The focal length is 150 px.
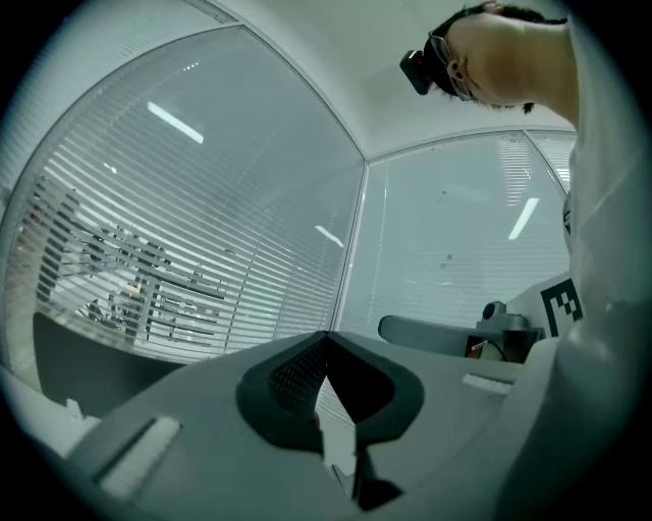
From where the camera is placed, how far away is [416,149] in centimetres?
76.9

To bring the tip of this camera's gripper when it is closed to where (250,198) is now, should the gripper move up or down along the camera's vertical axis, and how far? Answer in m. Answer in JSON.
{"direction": "up", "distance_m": 0.226}

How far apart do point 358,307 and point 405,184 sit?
70.2cm

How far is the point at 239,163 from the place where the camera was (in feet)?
1.21

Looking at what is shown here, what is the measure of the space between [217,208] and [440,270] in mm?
770

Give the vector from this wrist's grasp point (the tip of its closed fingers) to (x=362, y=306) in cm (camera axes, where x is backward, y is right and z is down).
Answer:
(-56.6, 16.1, 17.3)

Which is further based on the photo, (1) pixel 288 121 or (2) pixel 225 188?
(1) pixel 288 121

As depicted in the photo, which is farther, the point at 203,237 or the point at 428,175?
the point at 428,175

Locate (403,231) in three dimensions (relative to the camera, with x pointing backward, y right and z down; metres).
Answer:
(-0.672, 0.369, -0.124)

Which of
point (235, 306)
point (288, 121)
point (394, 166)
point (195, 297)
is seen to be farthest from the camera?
point (394, 166)

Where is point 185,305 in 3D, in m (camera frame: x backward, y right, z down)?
(-0.285, -0.334, 0.116)

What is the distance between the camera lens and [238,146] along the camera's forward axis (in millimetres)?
358

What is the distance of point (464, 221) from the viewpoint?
0.50 meters

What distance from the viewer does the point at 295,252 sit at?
55.2 centimetres

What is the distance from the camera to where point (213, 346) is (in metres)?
0.32

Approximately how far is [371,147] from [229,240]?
122.3 centimetres

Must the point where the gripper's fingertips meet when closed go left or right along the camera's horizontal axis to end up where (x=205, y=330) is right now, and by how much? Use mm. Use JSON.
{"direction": "left", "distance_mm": 318}

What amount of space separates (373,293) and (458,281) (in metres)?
0.35

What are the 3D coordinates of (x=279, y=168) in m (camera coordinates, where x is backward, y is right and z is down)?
(-0.476, -0.158, -0.309)

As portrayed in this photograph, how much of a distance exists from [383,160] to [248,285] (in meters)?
1.09

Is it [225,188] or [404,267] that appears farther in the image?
[404,267]

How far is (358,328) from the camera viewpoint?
0.65 meters

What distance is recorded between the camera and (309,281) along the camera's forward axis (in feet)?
1.99

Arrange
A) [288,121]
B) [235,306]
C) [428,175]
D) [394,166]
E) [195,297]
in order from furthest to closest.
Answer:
[394,166] → [428,175] → [288,121] → [235,306] → [195,297]

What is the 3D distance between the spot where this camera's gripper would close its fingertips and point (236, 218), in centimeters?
40.5

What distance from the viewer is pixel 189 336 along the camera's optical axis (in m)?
0.28

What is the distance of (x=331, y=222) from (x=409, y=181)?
19.86 inches
